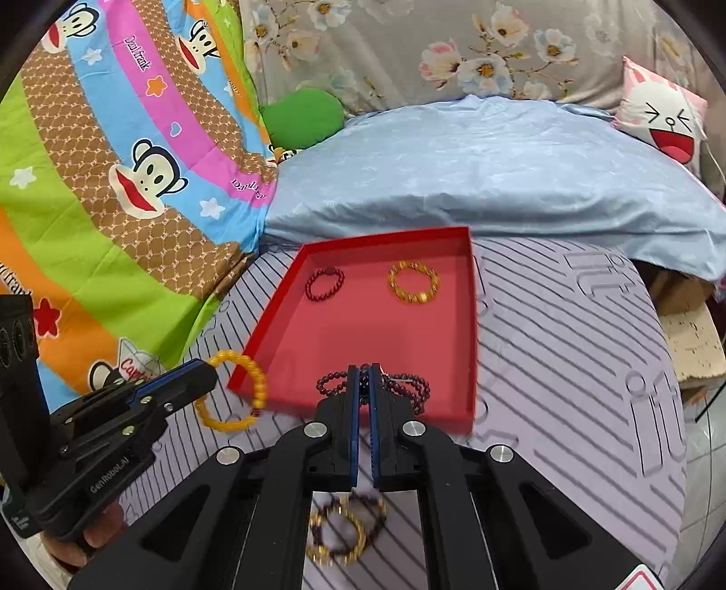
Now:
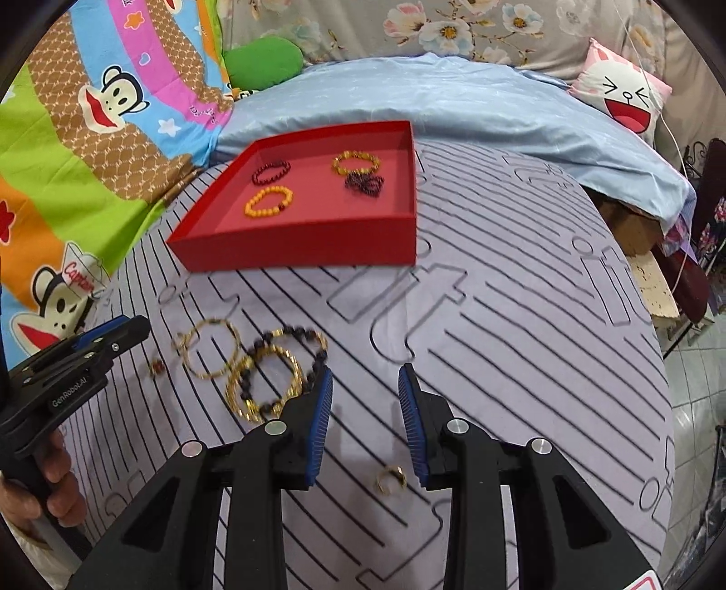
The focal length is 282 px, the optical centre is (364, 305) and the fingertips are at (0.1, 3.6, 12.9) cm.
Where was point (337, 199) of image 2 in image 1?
[395, 331]
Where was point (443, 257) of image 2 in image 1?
[498, 422]
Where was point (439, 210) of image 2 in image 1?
[499, 356]
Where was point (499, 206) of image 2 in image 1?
[559, 343]
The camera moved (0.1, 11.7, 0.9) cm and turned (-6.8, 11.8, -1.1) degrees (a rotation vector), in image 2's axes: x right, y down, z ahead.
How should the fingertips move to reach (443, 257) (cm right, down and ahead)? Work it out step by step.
Same point in image 1: (498, 422)
Lens distortion: too large to triangulate
Depth by eye ≈ 22.9 cm
Right of the camera ≈ 6.6 cm
Down from the camera ≈ -4.0 cm
From the fingertips = (right, down, depth) − fingertips = (6.6, -4.0, 22.9) − (0.1, 3.6, 12.9) = (6.5, -7.6, 10.0) cm
Between the fingers? no
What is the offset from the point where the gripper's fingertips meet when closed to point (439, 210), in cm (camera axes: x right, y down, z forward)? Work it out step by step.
Same point in image 1: (499, 356)
Lens distortion: too large to triangulate
Depth by eye ≈ 26.6 cm
Right of the camera ≈ 7.5 cm
Down from the camera ≈ -9.6 cm
From the fingertips = (right, down, depth) − fingertips = (7.5, -9.6, 26.6) − (0.1, 3.6, 12.9) = (7.4, -13.2, 13.7) cm
Between the fingers? no
